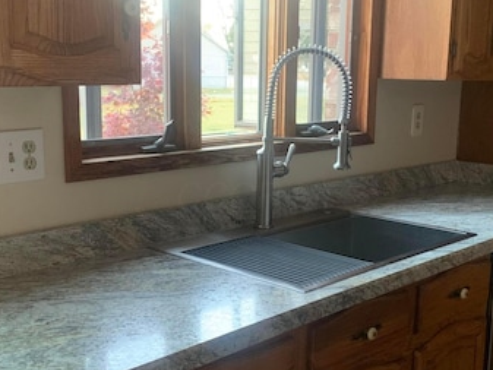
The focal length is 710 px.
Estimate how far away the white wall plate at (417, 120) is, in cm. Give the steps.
Edge pixels: (418, 104), (416, 136)
True size ≈ 13.2 cm
Apparent size = sqrt((418 - 416)^2 + (136 - 104)^2) = 32 px
Distance from the camera = focal length * true size / apparent size = 710 * 13.2 / 32 = 292.9 cm
